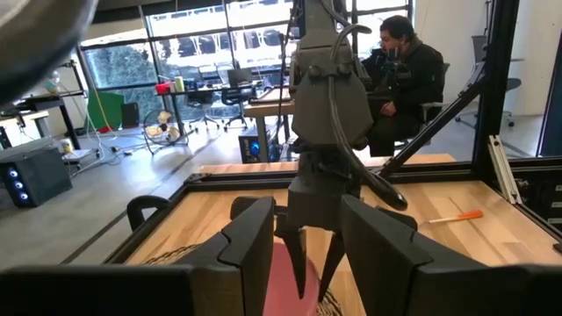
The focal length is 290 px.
<question>Which of these is closer to the viewer: the spot at pixel (x=42, y=168) or the spot at pixel (x=283, y=256)? Answer in a sentence.</question>
<answer>The spot at pixel (x=283, y=256) is in front.</answer>
<question>Find the distance between the spot at pixel (x=150, y=254) and the camera. Answer in a sentence.</question>
<answer>The spot at pixel (x=150, y=254) sits about 1.7 feet away.</answer>
<question>what depth is the spot at pixel (x=104, y=159) at
Tell me briefly.</question>
<answer>Roughly 13.0 feet.</answer>
<question>Straight-line distance, the spot at pixel (x=150, y=254) to the spot at pixel (x=104, y=159)? Tell me briefly.</question>
<answer>Estimated: 13.5 feet.</answer>
<question>what depth is the spot at pixel (x=189, y=235) at
Tell me briefly.</question>
<answer>Close to 1.9 feet.</answer>
